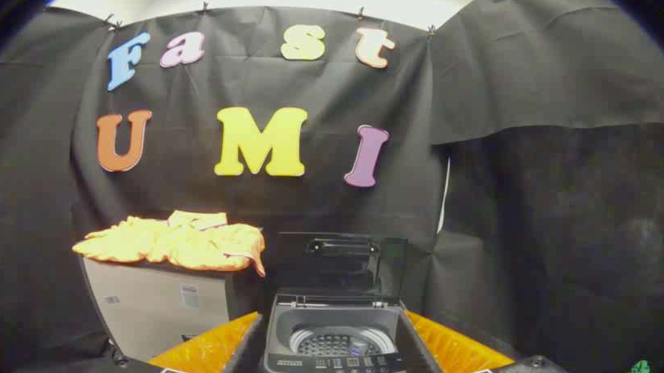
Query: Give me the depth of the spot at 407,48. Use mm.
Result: 1076 millimeters.
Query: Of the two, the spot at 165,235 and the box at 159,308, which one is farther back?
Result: It's the spot at 165,235.
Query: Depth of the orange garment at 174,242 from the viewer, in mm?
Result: That's 418 millimeters.
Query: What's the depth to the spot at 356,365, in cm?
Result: It's 41 centimeters away.
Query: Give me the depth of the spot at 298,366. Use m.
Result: I'd estimate 0.40 meters.
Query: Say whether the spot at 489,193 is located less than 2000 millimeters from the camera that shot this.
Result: yes
